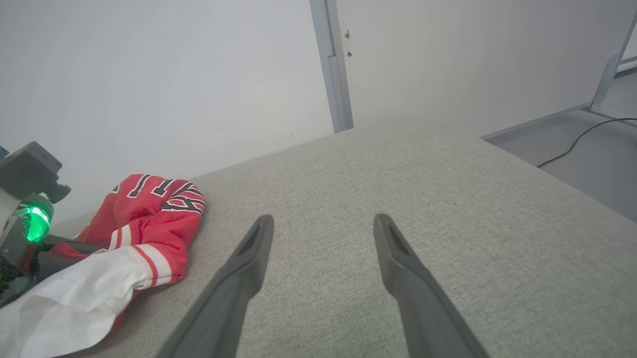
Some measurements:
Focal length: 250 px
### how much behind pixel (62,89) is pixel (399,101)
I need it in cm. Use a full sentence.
Seen from the camera, pixel (399,101) lies further off than pixel (62,89) by about 26 cm.

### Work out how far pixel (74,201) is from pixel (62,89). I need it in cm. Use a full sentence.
A straight line from pixel (74,201) to pixel (62,89) would be 24 cm long.

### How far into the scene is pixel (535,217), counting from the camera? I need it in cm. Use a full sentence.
The distance between the camera and pixel (535,217) comes out to 21 cm.

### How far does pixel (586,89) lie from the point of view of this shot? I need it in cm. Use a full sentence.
From where the picture was taken, pixel (586,89) is about 83 cm away.

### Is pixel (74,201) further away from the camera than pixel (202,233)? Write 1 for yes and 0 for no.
1

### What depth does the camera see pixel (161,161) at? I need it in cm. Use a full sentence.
Along the camera's viewing axis, pixel (161,161) is 53 cm out.

